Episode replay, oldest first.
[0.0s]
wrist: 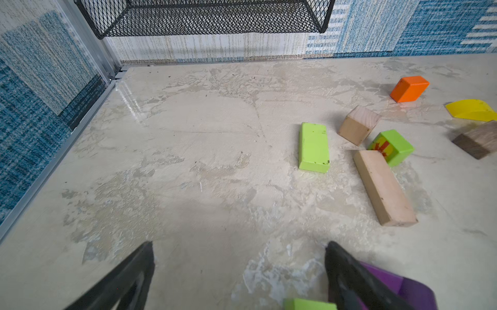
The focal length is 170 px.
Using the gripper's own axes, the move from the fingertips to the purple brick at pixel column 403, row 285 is 0.108 m right, 0.039 m down and 0.002 m forward.
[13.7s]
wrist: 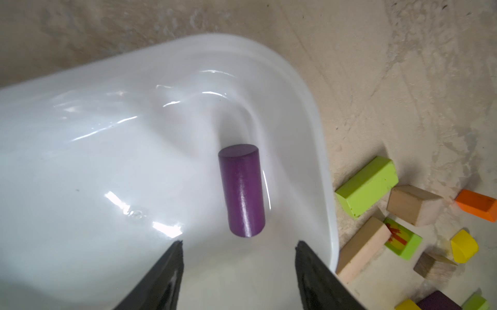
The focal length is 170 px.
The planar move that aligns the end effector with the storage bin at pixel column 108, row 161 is 0.091 m left and 0.028 m up.
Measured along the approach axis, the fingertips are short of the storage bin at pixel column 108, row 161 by 0.041 m.
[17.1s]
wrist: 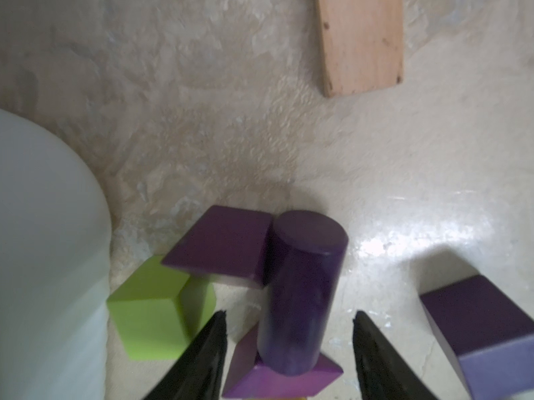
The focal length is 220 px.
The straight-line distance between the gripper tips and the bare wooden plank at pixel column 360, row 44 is 0.099 m.
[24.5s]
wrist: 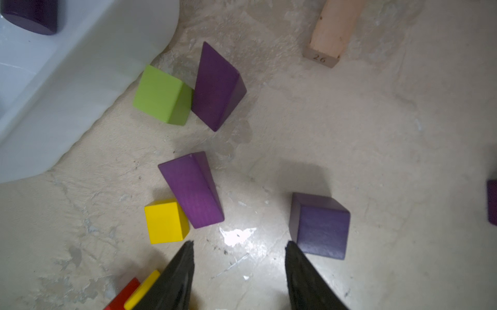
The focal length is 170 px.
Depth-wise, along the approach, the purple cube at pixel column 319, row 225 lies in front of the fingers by 0.016 m.
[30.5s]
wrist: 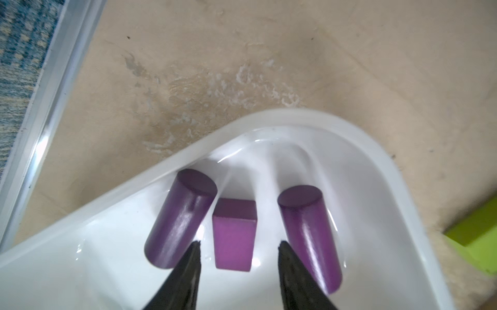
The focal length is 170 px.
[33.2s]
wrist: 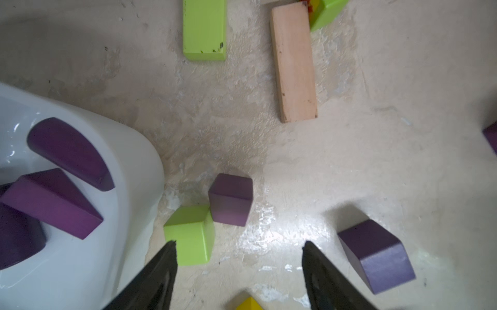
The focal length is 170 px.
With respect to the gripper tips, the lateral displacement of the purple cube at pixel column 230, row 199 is 0.006 m left.
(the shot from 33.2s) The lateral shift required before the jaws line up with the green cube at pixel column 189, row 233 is 0.036 m left.
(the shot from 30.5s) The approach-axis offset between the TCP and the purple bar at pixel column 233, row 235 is 0.018 m.
